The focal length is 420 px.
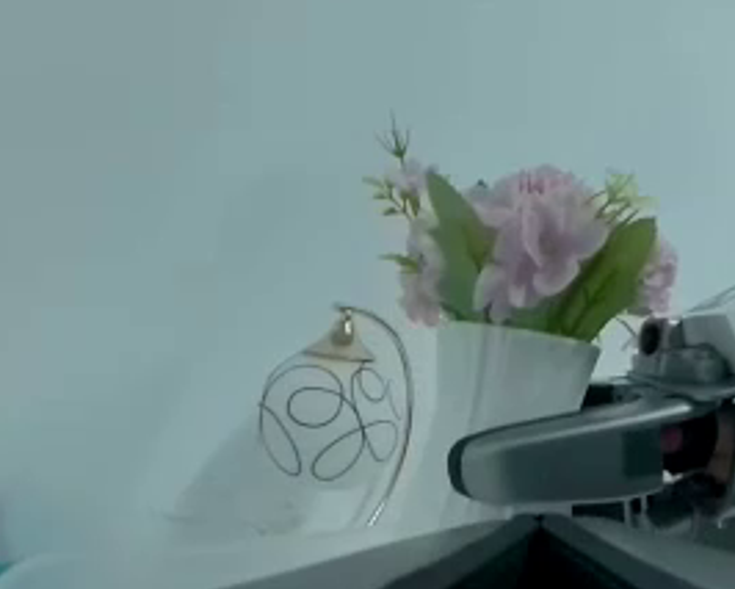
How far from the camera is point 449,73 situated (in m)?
0.565

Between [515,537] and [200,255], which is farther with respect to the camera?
[200,255]

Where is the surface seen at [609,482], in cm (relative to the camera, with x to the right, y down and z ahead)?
(7.9, 6.7, 11.9)

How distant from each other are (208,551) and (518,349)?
50.2 centimetres

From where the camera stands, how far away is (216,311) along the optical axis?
1.699ft

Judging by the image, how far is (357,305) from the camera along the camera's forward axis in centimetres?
53.1

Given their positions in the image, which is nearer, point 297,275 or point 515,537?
point 515,537

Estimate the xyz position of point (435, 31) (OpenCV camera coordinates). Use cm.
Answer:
(7.6, -39.1, 56.9)

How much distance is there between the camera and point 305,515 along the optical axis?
48.7 cm

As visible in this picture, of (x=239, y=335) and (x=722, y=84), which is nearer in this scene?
(x=239, y=335)

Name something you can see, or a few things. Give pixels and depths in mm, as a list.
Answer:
- vase (487, 374): 149 mm

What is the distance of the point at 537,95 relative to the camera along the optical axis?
575 millimetres

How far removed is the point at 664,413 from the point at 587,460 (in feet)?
0.114

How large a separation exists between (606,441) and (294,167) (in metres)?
0.497

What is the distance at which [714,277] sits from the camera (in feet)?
1.910

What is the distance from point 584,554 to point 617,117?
726 mm

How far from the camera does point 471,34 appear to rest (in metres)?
0.574

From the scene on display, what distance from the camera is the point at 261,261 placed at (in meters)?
0.527
